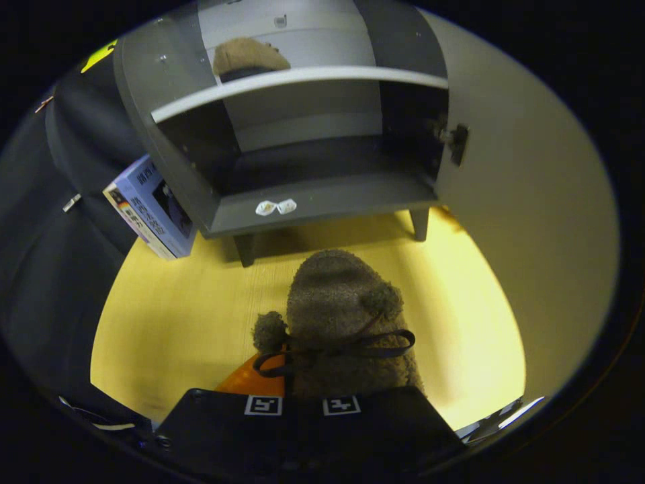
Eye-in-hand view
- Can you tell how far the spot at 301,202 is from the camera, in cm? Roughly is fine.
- About 31cm.
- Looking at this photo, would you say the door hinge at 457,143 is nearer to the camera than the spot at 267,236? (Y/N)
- Y.
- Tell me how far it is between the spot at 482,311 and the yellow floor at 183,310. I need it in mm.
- Looks like 524mm.
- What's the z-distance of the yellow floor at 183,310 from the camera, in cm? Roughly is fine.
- Somewhere near 33cm.
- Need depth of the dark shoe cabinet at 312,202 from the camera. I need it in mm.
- Close to 309mm.
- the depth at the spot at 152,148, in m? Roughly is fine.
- That's 0.17m.
